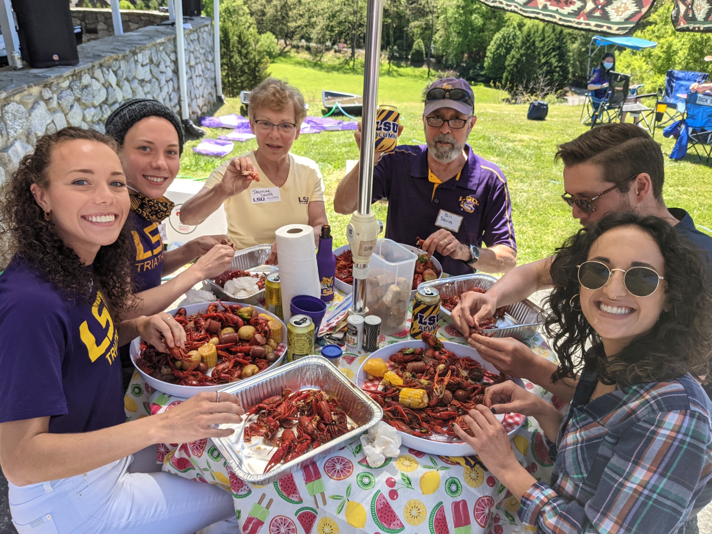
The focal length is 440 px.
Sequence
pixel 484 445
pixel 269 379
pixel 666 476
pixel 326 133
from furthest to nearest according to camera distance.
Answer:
pixel 326 133 > pixel 269 379 > pixel 484 445 > pixel 666 476

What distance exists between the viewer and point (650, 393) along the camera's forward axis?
1.32 meters

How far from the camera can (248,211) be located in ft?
11.7

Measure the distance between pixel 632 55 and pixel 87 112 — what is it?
26.0m

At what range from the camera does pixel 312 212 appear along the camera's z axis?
3734 mm

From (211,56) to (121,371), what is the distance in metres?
13.4

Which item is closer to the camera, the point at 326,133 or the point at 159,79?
the point at 159,79

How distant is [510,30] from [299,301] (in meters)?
37.4

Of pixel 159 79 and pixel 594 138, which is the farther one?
pixel 159 79

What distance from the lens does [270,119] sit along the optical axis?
130 inches

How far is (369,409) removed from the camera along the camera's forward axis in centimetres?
162

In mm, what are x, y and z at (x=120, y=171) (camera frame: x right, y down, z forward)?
(-917, -372, 1696)

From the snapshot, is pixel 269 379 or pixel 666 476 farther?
pixel 269 379

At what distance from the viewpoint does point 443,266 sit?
11.1 feet

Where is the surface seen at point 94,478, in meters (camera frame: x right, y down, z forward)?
(-0.97, 0.78, 1.61)

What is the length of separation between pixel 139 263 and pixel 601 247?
2230 millimetres

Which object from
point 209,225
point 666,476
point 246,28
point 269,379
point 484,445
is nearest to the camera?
point 666,476

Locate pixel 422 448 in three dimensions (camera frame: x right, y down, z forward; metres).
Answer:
(0.23, 0.63, 1.51)

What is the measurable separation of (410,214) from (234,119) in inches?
401

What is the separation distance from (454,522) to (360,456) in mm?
357

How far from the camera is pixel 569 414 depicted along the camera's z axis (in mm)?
1600

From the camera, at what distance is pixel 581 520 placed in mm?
1320

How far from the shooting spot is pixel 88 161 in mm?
1574
